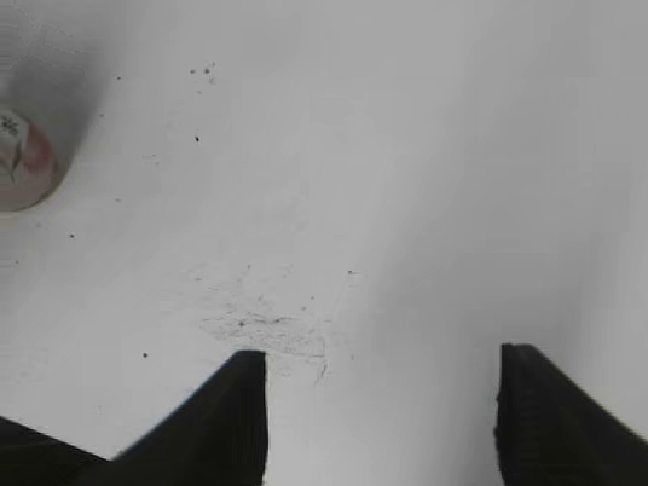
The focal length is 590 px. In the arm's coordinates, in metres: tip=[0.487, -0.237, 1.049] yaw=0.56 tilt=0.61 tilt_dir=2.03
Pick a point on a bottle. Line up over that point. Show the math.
Bottle: pixel (18, 163)
Where the gripper would land: (348, 382)
Error right in the picture ≈ -0.196 m
Error up in the picture ≈ 0.131 m
Picture right, in the arm's axes = (cos(yaw), sin(yaw)) = (cos(0.56), sin(0.56)) = (0.847, 0.531)
Picture up, in the arm's axes = (-sin(yaw), cos(yaw)) = (-0.531, 0.847)
Move = error right × picture right + error up × picture up = -0.196 × (0.847, 0.531) + 0.131 × (-0.531, 0.847) = (-0.236, 0.007) m
Target = tip + move = (0.487, -0.237) + (-0.236, 0.007) = (0.251, -0.230) m
Distance to move = √((-0.236)² + 0.007²) = 0.236 m
Lined up before moving (within 0.02 m)? 0.236 ≥ 0.02, so no
